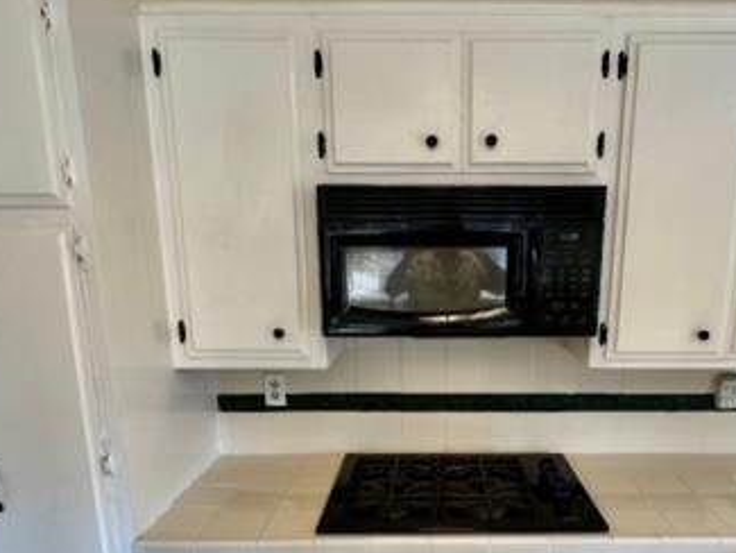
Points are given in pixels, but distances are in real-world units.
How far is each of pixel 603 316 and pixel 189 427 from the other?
1323 mm

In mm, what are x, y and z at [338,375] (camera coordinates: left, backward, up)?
(93, -2084, -360)

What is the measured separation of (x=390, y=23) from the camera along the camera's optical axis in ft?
5.58

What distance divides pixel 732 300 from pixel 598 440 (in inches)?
26.1

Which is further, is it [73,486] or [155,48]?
[155,48]

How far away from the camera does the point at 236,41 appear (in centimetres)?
175

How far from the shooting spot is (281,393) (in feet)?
6.86

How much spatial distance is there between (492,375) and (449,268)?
0.55 meters

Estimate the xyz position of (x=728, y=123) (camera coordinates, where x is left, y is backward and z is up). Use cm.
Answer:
(-99, -161, 41)

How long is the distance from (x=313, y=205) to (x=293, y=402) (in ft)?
2.42

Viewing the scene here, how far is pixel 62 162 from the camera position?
57.4 inches

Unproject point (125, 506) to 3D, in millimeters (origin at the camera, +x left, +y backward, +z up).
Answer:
(603, -1500, -590)

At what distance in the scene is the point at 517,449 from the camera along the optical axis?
2.00 m

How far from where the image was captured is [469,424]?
6.68 feet

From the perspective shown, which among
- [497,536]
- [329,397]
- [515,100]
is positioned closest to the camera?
[497,536]

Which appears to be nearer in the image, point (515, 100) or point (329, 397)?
point (515, 100)

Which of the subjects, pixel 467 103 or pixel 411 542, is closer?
pixel 411 542

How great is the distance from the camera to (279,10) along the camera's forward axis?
5.71ft

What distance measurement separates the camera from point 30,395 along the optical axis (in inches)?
58.2

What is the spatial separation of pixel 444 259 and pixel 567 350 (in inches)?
24.8

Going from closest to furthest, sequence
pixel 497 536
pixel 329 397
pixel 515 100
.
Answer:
pixel 497 536, pixel 515 100, pixel 329 397

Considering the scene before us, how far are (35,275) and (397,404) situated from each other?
1131 mm

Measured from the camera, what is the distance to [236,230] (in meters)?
1.78
